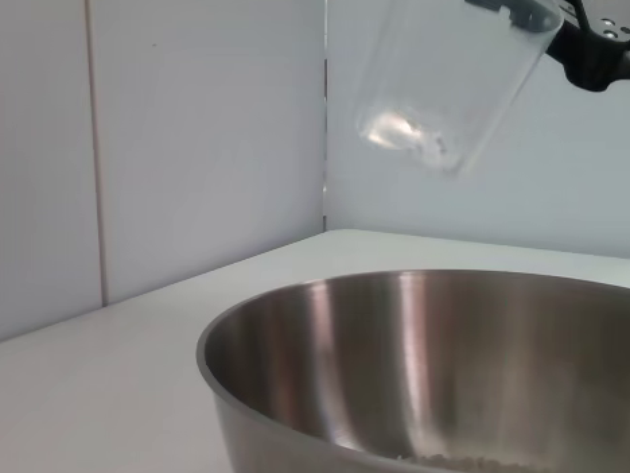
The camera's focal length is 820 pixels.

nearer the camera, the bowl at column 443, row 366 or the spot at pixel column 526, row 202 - the bowl at column 443, row 366
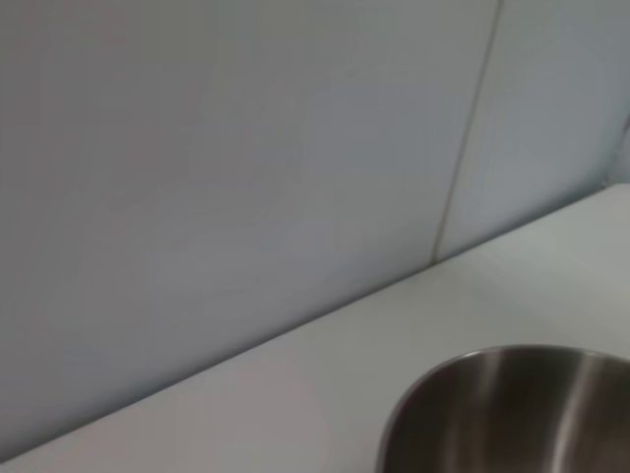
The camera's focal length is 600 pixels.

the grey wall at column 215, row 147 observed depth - 34.7 centimeters
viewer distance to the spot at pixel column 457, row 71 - 45.5 centimeters
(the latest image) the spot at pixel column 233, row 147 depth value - 35.5 centimeters
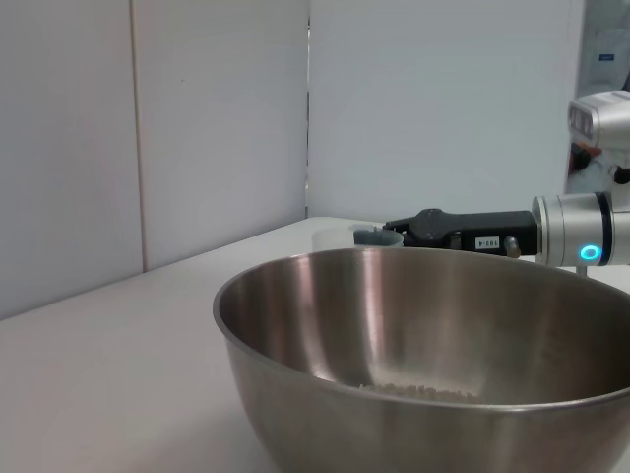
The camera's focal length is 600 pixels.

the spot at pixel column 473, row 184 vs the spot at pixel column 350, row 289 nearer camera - the spot at pixel column 350, row 289
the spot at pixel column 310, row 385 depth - 22.6 centimeters
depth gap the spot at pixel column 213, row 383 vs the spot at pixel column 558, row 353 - 6.9 centimeters
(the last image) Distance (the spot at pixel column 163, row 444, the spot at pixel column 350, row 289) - 15.0 centimeters
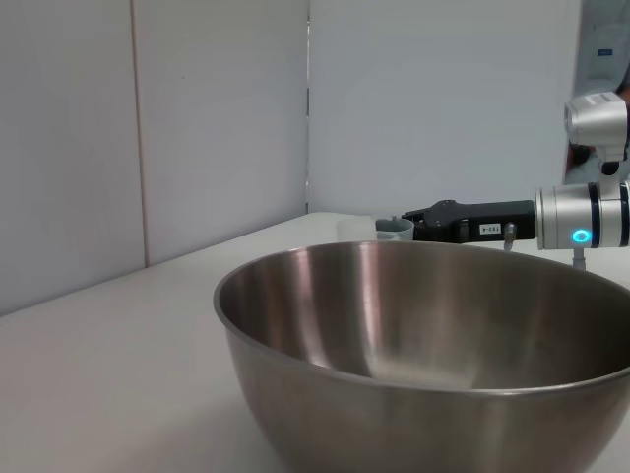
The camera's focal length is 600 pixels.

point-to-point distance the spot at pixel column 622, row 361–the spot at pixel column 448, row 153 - 62.2 centimeters
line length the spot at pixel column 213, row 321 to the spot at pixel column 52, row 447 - 19.8 centimeters
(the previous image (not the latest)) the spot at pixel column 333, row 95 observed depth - 94.2 centimeters
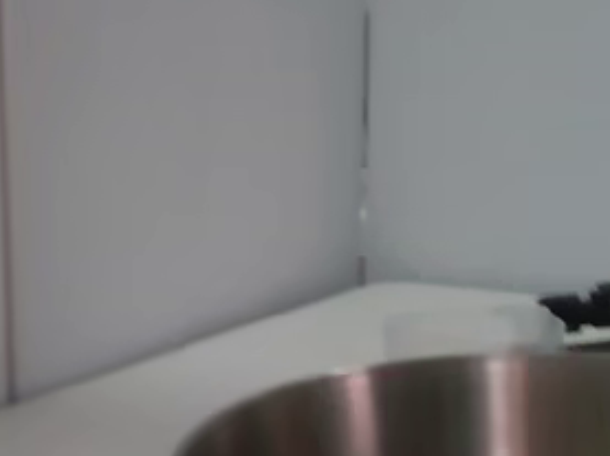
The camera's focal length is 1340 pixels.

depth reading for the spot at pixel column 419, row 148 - 98.4 centimeters
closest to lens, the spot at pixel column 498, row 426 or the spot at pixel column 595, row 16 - the spot at pixel column 498, row 426
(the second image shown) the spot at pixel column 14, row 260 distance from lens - 30.2 centimeters
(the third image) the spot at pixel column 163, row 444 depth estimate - 33.9 centimeters
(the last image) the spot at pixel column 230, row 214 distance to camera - 84.5 centimeters
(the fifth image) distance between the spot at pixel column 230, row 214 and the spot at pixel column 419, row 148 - 19.7 centimeters
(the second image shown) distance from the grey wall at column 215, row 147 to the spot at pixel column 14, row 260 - 12.2 centimeters
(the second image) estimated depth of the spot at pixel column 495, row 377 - 36.1 centimeters
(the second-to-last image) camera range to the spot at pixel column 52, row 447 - 33.5 centimeters
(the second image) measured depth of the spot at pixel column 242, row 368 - 42.3 centimeters
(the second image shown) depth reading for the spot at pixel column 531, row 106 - 56.4 centimeters
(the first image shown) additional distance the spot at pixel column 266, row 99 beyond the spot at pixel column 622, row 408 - 49.4 centimeters
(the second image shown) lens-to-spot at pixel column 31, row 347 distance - 33.5 centimeters
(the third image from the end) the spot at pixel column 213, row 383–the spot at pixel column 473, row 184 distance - 58.0 centimeters
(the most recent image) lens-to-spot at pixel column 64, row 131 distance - 70.3 centimeters
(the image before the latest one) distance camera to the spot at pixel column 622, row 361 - 29.5 centimeters
